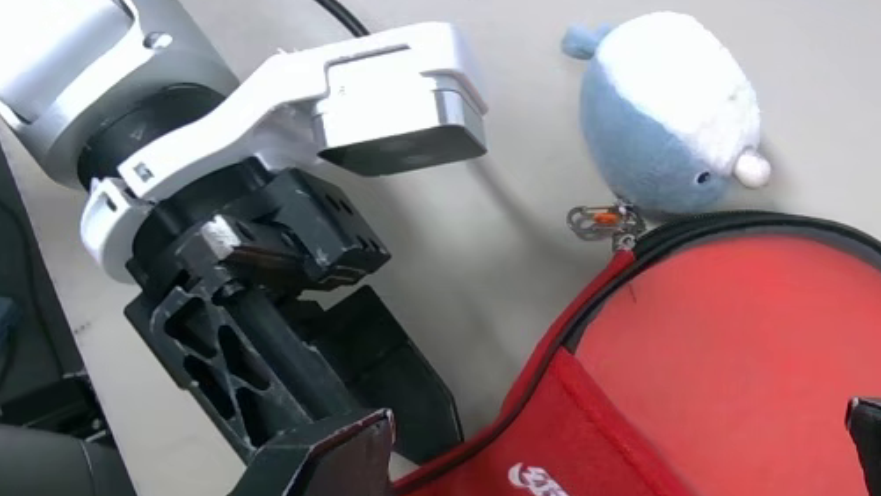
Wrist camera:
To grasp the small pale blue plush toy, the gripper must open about 7.4 centimeters.
